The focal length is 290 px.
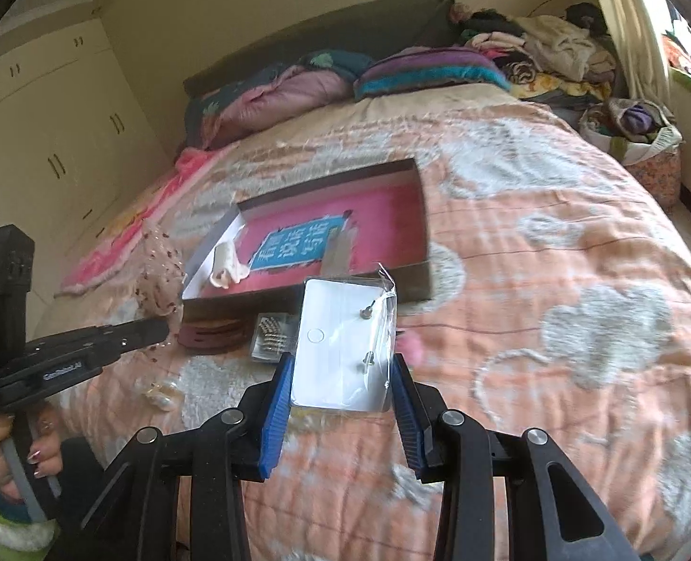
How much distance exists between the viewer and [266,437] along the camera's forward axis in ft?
0.23

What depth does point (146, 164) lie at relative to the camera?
87.23 inches

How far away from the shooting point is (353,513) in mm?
140

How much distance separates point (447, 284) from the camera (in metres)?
0.24

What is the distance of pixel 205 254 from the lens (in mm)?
385

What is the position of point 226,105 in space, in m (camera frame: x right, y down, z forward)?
(-0.567, -0.851, 1.137)

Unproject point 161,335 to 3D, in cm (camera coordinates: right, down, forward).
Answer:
(-13.4, 3.9, 17.9)

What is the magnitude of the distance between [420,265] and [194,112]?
158.5cm

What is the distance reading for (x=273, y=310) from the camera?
0.27 meters

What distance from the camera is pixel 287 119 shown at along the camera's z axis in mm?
1230

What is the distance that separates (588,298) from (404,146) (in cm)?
44.0

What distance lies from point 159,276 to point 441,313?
214 millimetres

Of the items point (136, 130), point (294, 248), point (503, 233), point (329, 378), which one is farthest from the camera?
point (136, 130)

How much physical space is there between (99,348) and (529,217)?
1.277 feet

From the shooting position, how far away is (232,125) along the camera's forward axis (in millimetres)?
1211

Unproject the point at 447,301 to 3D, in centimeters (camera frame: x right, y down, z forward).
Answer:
(8.4, 1.7, 22.9)

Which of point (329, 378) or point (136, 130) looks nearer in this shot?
point (329, 378)

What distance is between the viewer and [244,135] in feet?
4.17

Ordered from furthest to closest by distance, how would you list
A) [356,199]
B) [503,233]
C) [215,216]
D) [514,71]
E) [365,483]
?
[514,71] > [215,216] > [356,199] > [503,233] > [365,483]

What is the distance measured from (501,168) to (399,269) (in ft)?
0.93

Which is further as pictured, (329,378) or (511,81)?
(511,81)

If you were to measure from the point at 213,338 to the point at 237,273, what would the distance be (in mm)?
90

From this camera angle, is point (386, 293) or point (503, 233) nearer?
point (386, 293)
